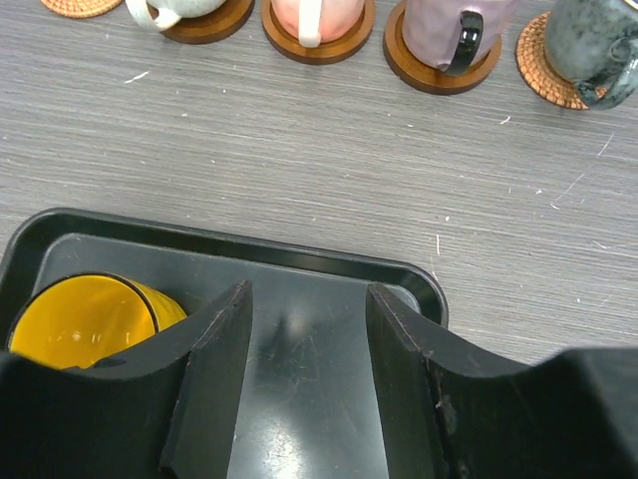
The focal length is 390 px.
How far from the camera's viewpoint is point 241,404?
29.5 cm

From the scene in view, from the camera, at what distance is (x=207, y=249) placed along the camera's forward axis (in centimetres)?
31.8

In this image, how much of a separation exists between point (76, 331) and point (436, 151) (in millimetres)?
320

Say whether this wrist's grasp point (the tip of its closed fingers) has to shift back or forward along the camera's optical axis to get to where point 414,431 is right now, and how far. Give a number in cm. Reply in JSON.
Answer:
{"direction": "back", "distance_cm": 7.0}

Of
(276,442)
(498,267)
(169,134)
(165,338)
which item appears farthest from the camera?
(169,134)

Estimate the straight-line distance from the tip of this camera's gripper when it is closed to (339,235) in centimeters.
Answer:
18.2

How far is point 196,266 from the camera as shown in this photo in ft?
1.047

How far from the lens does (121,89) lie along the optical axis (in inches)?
14.07

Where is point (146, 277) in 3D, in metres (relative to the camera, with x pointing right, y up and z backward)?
(-0.136, -0.027, -0.317)

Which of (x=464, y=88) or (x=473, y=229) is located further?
(x=464, y=88)

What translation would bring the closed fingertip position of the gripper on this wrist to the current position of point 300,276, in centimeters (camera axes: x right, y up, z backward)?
(-0.8, -0.9, -16.9)

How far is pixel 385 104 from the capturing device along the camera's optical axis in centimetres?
35.7

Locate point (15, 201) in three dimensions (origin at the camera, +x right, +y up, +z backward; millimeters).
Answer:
(-255, 37, -332)

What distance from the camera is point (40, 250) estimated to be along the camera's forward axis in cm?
31.6

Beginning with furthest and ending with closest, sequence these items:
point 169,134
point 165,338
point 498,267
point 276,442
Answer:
point 169,134
point 498,267
point 276,442
point 165,338

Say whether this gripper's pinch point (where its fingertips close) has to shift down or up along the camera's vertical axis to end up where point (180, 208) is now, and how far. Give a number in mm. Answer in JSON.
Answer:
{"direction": "up", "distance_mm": 48}

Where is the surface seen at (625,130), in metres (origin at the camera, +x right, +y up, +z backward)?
(0.285, 0.104, -0.355)

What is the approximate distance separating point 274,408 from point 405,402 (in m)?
0.231

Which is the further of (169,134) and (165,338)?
(169,134)

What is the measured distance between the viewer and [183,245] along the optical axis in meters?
0.317

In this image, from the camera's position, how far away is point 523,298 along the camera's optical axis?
31.7 centimetres

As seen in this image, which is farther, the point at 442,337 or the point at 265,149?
the point at 265,149

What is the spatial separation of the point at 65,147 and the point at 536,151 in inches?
16.54

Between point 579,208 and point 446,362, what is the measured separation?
0.338 meters

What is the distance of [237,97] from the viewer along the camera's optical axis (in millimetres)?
357

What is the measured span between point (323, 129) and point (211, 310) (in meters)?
0.271

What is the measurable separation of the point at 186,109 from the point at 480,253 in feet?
0.942
